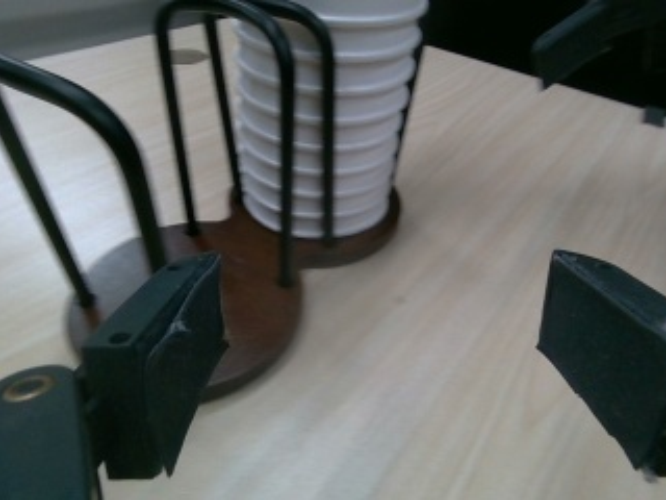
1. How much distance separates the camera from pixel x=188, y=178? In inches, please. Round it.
9 inches
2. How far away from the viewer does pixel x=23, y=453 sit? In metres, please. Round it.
0.05 metres
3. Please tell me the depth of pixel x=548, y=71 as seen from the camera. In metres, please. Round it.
0.22 metres
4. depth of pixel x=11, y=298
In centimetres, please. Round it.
22 centimetres
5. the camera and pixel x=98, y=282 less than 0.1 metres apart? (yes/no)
no
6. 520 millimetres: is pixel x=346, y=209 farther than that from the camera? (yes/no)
no
